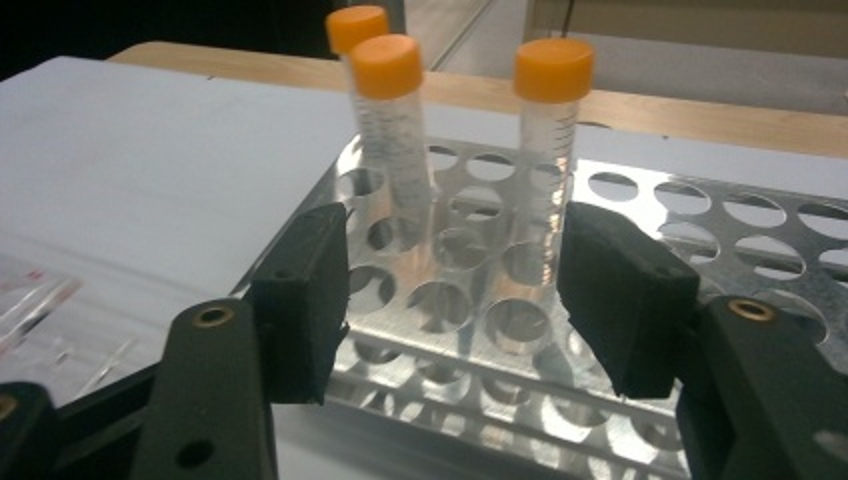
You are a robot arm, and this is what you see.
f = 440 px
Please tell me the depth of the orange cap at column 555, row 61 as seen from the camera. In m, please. About 0.113 m.
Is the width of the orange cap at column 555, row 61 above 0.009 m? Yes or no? yes
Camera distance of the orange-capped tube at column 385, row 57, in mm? Roughly 121 mm from the viewpoint.
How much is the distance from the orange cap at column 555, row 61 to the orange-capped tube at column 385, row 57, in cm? Straight line: 4.6 cm.
